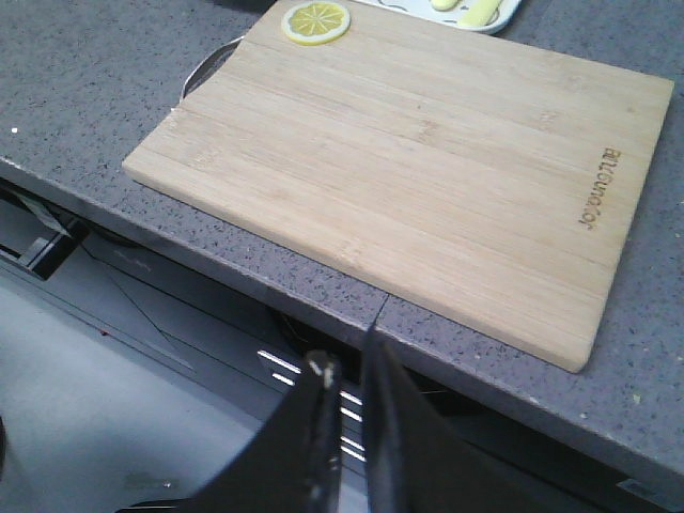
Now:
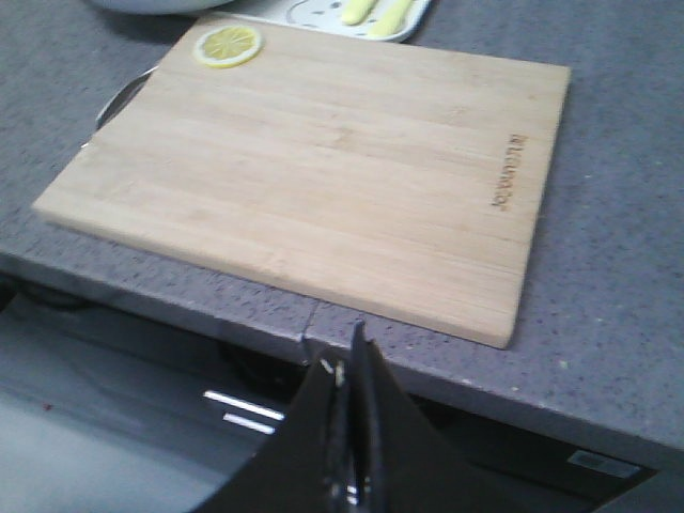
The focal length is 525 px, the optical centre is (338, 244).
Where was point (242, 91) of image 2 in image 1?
[329, 70]
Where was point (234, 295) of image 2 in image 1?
[308, 277]
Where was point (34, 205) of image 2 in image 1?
[122, 163]
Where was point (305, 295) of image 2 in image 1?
[376, 287]
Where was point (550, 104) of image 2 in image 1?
[653, 118]
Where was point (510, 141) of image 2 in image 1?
[603, 155]
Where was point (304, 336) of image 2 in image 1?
[372, 327]
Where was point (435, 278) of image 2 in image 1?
[512, 291]
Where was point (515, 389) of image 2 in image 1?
[583, 416]
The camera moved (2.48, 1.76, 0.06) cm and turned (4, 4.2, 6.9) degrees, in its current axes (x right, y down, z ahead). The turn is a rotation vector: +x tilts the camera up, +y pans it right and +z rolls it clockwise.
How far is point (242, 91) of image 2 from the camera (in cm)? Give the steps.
In image 1: (329, 70)
Lens distortion: small
Corrected for the turn = (329, 70) rotated by (-4, -4.2, -6.9) degrees = (273, 114)
Parallax in x = 273 − 242 = 31 px
Pixels from centre = 273 − 338 = -65 px
Depth = (focal length × move right − pixels from centre × move ahead) ÷ parallax = (525 × 2.48 − (-65) × 0.06) ÷ 31 = (1302 − (-3.9)) ÷ 31 = 1305.9 ÷ 31 = 42.1 cm
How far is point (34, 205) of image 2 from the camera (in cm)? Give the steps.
In image 1: (122, 163)
Lens distortion: small
Corrected for the turn = (122, 163) rotated by (-4, -4.2, -6.9) degrees = (71, 228)
Parallax in x = 71 − 34 = 37 px
Pixels from centre = 71 − 338 = -267 px
Depth = (focal length × move right − pixels from centre × move ahead) ÷ parallax = (525 × 2.48 − (-267) × 0.06) ÷ 37 = (1302 − (-16.02)) ÷ 37 = 1318.02 ÷ 37 = 35.6 cm
